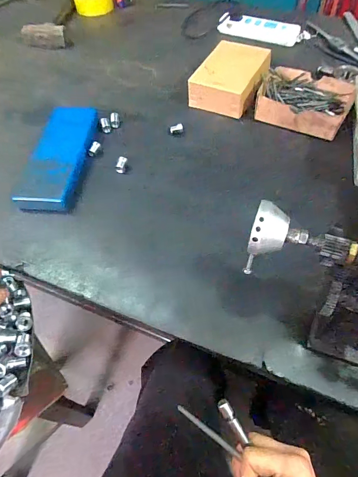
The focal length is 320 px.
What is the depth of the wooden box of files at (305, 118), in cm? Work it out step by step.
Endpoints: (258, 89), (347, 114)
Physical size ≈ 18.2 cm
Apparent size = √((347 − 258)² + (114 − 89)²) = 92 px
Depth = focal length × physical size / apparent size = 320 × 18.2 / 92 = 63.3 cm
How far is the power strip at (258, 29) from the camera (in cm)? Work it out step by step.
Endpoints: (218, 22), (310, 38)
Physical size ≈ 23.7 cm
Apparent size = √((310 − 218)² + (38 − 22)²) = 93 px
Depth = focal length × physical size / apparent size = 320 × 23.7 / 93 = 81.5 cm
